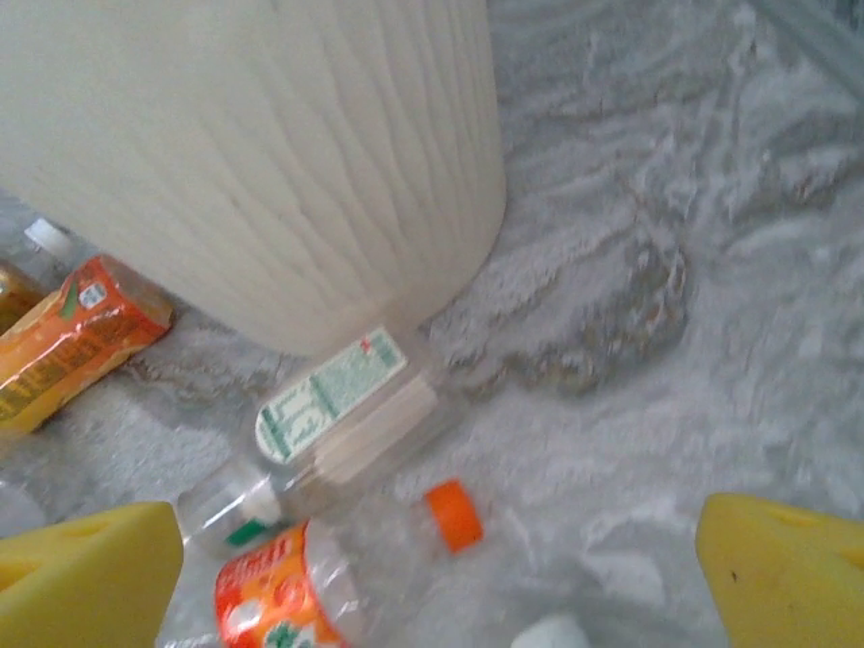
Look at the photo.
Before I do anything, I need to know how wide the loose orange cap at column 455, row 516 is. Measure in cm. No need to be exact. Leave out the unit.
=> 2
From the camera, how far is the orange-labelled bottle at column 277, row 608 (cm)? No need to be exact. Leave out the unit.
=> 21
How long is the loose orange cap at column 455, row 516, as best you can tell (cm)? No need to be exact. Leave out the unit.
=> 3
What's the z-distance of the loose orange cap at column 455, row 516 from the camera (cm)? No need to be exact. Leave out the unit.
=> 23
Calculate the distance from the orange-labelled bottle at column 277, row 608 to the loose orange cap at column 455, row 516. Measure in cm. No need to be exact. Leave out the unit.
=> 8
